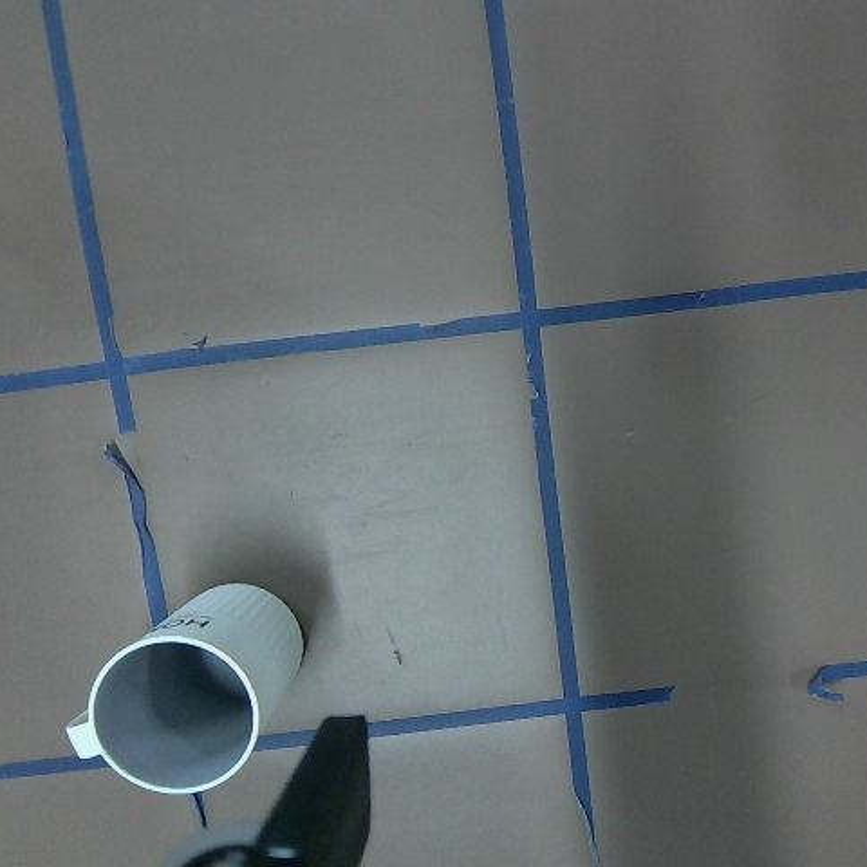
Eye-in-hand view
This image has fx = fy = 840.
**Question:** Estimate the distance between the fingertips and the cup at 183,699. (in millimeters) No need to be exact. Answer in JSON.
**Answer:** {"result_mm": 400}

